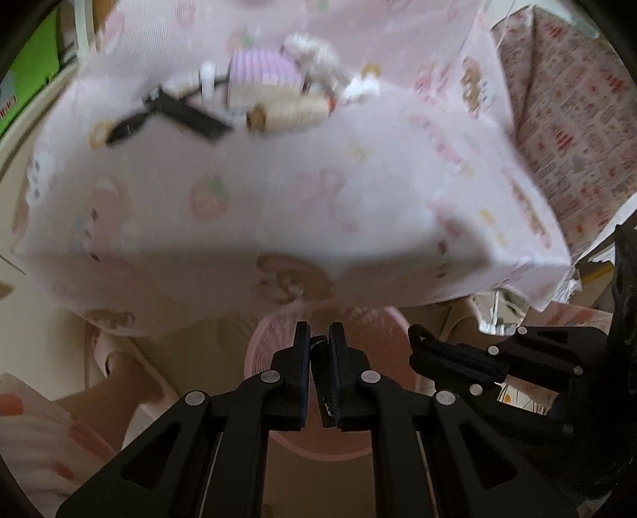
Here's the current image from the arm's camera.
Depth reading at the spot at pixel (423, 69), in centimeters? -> 19.6
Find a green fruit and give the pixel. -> Not visible.
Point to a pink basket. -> (263, 343)
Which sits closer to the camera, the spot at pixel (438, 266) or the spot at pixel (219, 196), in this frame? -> spot at pixel (219, 196)
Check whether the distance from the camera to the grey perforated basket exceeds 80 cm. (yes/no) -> Not in the image.
